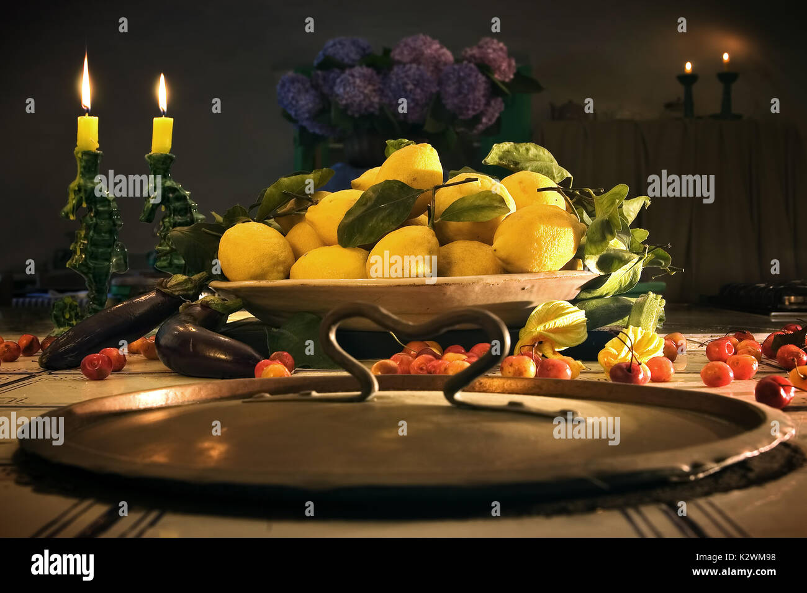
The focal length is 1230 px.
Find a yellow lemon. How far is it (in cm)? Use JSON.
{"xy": [537, 239], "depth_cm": 97.7}
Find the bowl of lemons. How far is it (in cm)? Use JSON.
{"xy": [430, 240], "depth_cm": 99.1}
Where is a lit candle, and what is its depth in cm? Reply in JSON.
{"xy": [86, 118], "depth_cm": 122.2}
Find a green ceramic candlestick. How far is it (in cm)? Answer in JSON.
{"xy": [94, 230], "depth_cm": 119.0}
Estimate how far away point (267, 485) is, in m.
0.58
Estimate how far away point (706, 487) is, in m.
0.62
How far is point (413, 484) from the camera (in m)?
0.58
